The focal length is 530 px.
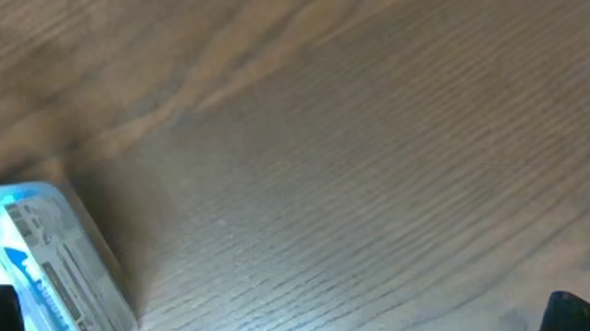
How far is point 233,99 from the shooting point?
29.4 centimetres

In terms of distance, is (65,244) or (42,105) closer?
(65,244)

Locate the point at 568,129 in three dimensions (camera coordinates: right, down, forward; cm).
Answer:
(14.9, -2.0, 28.8)

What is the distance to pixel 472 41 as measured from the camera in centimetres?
28.6

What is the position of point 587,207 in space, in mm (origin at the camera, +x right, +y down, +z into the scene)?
(160, 23, 291)

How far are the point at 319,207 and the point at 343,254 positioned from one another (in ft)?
0.10

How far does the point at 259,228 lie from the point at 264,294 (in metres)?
0.04

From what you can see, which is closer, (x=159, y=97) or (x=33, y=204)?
(x=33, y=204)

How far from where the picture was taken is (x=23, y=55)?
0.30 metres

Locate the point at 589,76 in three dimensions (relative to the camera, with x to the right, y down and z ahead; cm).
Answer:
(15.9, -4.8, 28.5)

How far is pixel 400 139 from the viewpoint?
0.958 feet

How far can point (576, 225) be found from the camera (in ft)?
0.96

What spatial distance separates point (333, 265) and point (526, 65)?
153 mm

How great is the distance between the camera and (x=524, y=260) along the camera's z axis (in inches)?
11.60

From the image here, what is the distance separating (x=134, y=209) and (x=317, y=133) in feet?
0.37

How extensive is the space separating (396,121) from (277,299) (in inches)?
4.75

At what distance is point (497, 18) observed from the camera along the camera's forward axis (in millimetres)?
285

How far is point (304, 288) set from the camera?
0.986 ft

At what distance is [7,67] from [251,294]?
7.63 inches

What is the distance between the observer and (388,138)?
0.29m

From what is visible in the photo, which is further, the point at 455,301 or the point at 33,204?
the point at 455,301
